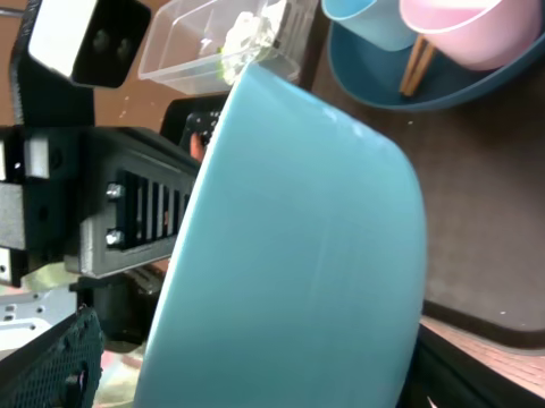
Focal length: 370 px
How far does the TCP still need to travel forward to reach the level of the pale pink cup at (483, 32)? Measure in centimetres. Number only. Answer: 19.5
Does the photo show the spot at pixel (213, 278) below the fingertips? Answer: no
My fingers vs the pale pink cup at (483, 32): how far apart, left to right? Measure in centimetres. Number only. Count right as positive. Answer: 16.7
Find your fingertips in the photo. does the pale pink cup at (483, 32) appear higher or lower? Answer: higher
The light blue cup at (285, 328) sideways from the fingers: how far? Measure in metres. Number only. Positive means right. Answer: 0.010
